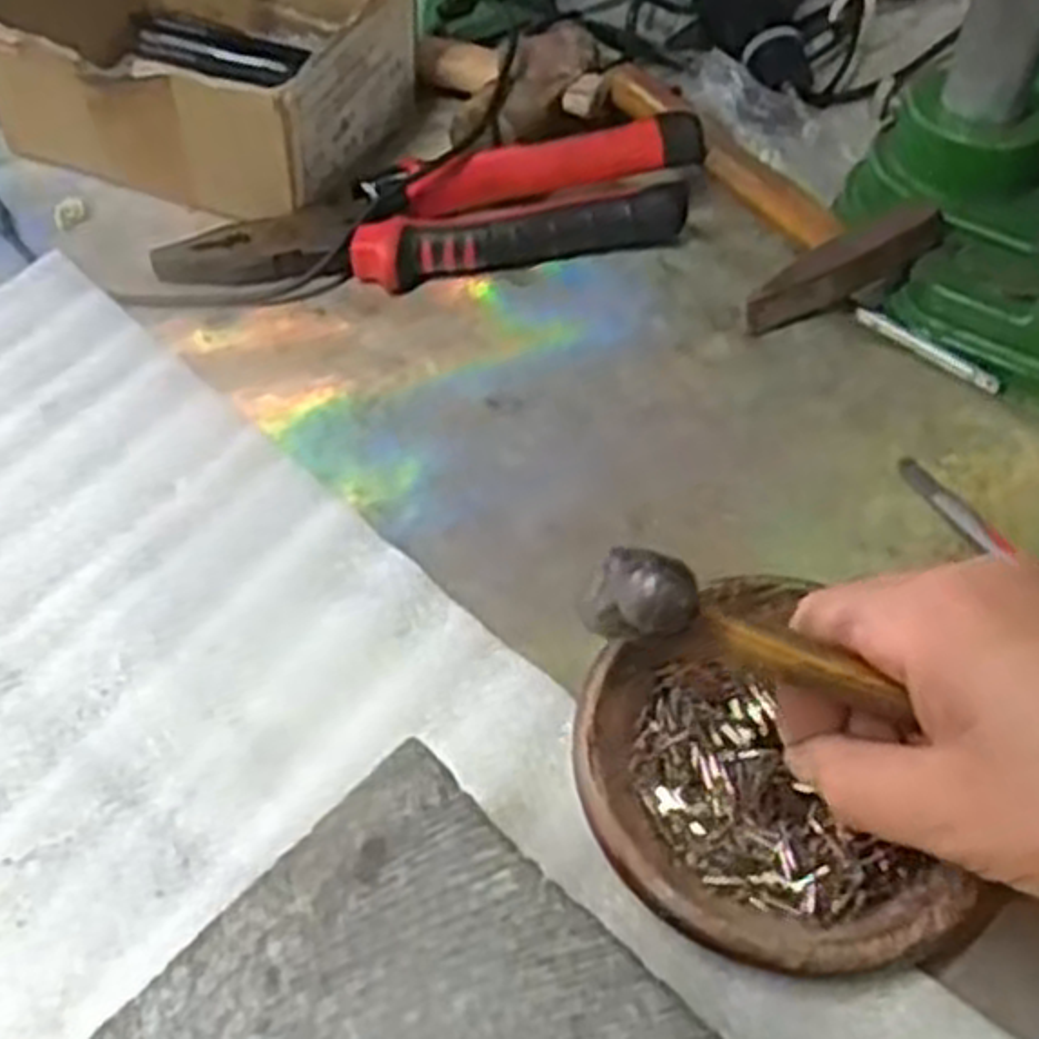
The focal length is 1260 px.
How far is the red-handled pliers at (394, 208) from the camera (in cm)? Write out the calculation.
Opposite edges: (153, 271), (701, 163)
Actual span across the view: about 22.3 cm
Span in the image = sqrt((701 - 153)^2 + (271 - 163)^2) = 559 px
Depth = focal length * actual span / span in the image = 1260 * 22.3 / 559 = 50.3 cm
